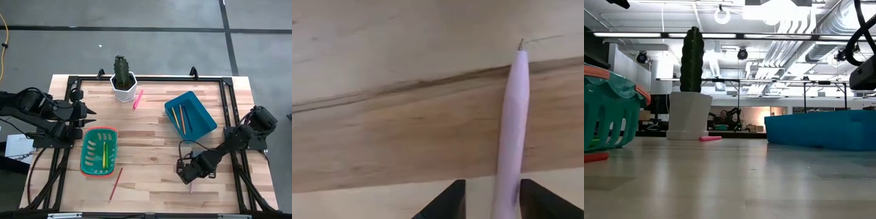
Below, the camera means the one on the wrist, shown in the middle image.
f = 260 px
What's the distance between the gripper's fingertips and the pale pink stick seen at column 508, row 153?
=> 17 mm.
